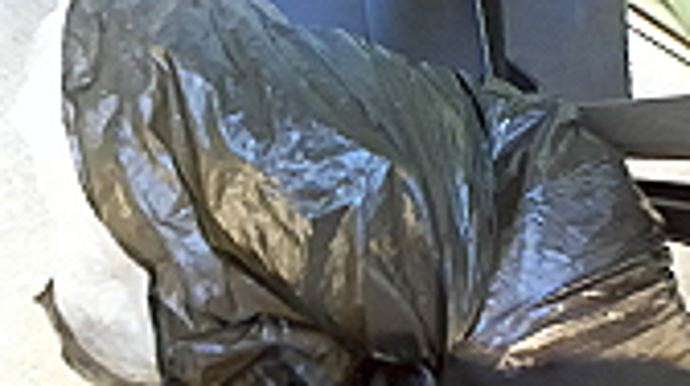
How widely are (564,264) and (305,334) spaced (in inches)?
3.33

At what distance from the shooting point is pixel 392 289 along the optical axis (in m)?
0.107

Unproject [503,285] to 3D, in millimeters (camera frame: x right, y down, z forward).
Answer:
(49, 28, 115)

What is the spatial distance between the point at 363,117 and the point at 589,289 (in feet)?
0.290

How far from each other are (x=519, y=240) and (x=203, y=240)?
10.3 centimetres

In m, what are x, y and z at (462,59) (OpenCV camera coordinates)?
(0.146, -0.167, 0.464)

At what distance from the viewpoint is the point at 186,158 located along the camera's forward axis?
0.413 ft

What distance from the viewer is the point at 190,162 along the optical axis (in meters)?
0.126

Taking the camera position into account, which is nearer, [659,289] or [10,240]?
[659,289]

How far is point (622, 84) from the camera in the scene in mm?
517

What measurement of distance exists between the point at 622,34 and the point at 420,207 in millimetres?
604

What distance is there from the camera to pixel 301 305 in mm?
122

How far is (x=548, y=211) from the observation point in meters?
0.121

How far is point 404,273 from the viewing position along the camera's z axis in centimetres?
10.7

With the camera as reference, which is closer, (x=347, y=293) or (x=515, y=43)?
(x=347, y=293)

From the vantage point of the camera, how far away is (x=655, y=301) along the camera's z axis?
11.9 cm

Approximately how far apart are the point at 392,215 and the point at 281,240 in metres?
0.039

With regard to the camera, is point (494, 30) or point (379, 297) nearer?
point (379, 297)

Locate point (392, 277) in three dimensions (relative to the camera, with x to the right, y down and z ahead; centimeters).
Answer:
(1.4, 2.4, 10.7)

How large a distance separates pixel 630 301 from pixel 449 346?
0.060 meters

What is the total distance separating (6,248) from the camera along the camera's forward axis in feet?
1.684
